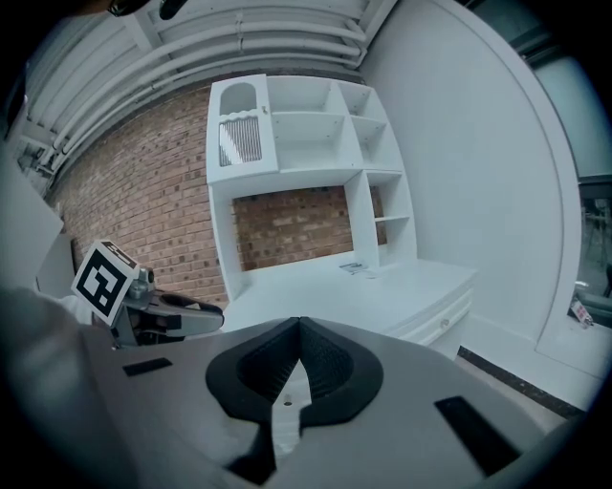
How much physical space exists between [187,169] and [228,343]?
1.12 metres

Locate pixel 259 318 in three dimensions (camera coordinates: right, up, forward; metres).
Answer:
(-0.142, -0.226, 0.402)

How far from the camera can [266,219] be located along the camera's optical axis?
0.84m

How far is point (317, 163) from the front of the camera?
0.81 meters

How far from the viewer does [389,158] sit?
0.71 m

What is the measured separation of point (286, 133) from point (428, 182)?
91.1cm

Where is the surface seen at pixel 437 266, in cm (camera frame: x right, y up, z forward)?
(59.9, -10.2, 52.1)

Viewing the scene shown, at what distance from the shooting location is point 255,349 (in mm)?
62

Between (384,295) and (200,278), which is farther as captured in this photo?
(200,278)

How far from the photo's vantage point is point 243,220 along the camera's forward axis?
815mm

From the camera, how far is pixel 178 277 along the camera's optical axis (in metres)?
0.75

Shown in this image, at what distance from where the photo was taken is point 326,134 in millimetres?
741

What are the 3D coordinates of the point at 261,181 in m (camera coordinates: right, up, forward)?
(-0.203, 0.287, 0.613)

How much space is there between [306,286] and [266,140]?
652mm

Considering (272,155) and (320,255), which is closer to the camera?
(272,155)

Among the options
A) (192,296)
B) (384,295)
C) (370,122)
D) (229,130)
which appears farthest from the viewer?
(192,296)

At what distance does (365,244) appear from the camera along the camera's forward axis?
2.383 feet

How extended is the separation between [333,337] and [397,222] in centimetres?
90.6

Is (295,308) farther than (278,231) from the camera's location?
No

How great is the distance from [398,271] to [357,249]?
0.28 m

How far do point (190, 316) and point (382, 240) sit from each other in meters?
1.08

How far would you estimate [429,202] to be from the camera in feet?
2.40

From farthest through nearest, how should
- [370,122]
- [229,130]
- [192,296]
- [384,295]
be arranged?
1. [192,296]
2. [370,122]
3. [229,130]
4. [384,295]
